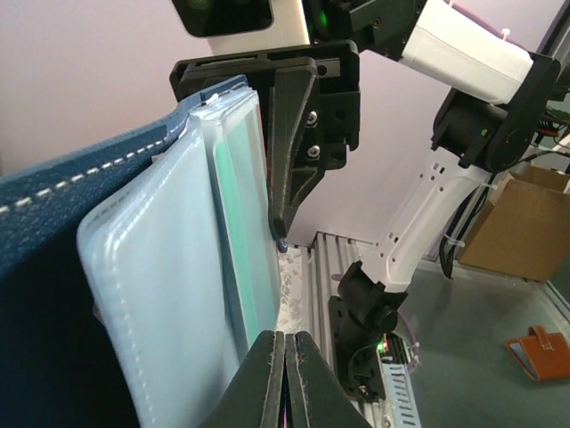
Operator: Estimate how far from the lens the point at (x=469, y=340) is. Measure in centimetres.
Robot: Maybe 69.8 cm.
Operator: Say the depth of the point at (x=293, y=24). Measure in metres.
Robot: Close to 0.190 m.
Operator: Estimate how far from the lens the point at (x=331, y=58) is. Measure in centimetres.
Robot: About 20.0 cm.
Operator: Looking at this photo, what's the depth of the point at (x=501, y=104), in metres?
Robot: It's 0.400 m away.
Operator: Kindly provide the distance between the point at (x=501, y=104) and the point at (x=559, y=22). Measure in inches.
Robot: Around 16.1 in.
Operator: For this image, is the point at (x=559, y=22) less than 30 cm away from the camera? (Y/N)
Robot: N
